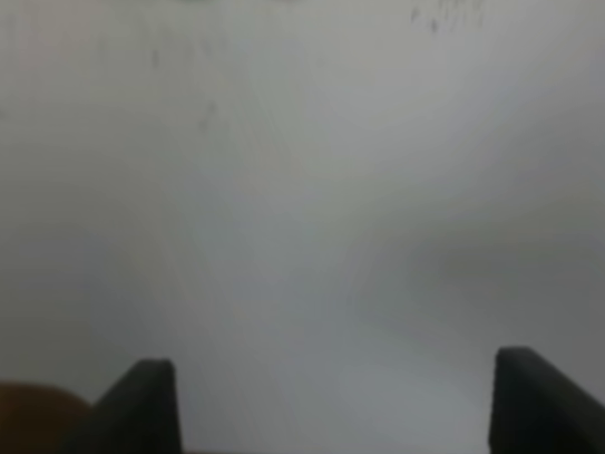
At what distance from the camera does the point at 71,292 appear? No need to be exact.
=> Roughly 13 inches.
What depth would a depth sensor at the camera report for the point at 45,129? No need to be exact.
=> Roughly 14 inches.
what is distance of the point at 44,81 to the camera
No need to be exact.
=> Roughly 14 inches.
